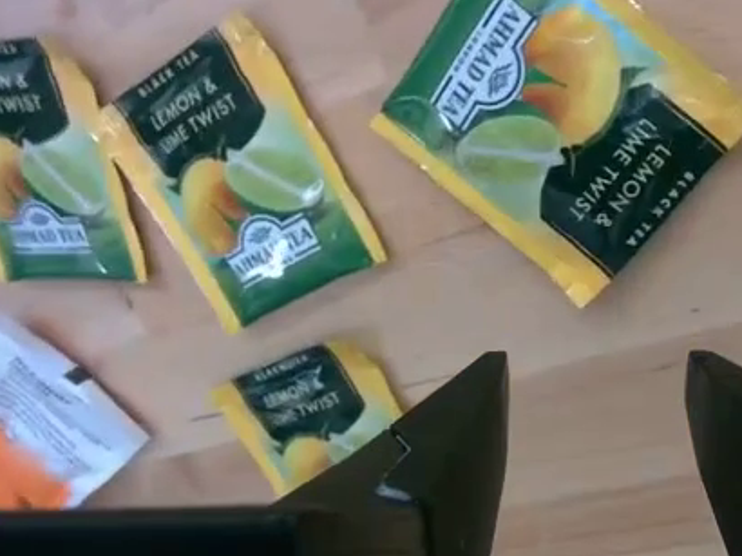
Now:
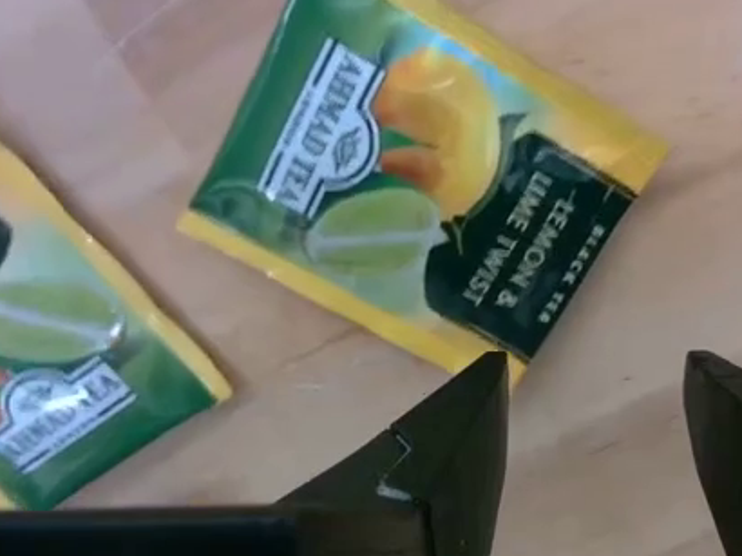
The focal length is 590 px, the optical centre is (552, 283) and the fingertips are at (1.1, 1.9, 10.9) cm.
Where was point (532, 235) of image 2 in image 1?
[632, 170]
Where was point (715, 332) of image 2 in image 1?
out of view
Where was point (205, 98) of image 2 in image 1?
[406, 29]
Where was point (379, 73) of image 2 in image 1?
[533, 22]
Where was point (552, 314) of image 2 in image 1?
[639, 240]
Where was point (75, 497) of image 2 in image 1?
[271, 314]
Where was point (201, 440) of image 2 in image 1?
[359, 292]
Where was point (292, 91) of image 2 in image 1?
[466, 30]
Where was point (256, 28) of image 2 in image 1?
out of view
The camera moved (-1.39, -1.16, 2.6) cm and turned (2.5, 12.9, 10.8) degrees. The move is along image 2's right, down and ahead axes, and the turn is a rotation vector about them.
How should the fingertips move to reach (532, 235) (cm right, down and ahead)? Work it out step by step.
In image 1: (632, 170)
Lens distortion: small
Corrected for the turn = (632, 170) rotated by (-2.5, -12.9, -10.8) degrees = (479, 196)
Parallax in x = 479 − 532 = -53 px
Pixels from centre = 479 − 552 = -73 px
Depth = (focal length × move right − pixels from centre × move ahead) / parallax = (590 × (-1.39) − (-73) × 2.6) / (-53) = (-820.1 − (-189.8)) / (-53) = -630.3 / (-53) = 11.9 cm
Right of the camera = (x − centre x) × depth / focal length = (532 − 552) × 11.9 / 590 = -0.4 cm
Down from the camera = (y − centre y) × depth / focal length = (235 − 283) × 11.9 / 590 = -1.0 cm
From the fingertips = (right, down, depth) − fingertips = (-0.4, -1.0, 11.9) − (1.1, 1.9, 10.9) = (-1.5, -2.9, 1.0) cm
Between the fingers? no
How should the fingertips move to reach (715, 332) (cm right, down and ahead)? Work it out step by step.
In image 1: out of view, so can't triangulate
Estimated depth ≈ 13.3 cm
Right of the camera = (x − centre x) × depth / focal length = (715 − 552) × 13.3 / 590 = 3.7 cm
Down from the camera = (y − centre y) × depth / focal length = (332 − 283) × 13.3 / 590 = 1.1 cm
From the fingertips = (right, down, depth) − fingertips = (3.7, 1.1, 13.3) − (1.1, 1.9, 10.9) = (2.6, -0.8, 2.4) cm
Between the fingers? no
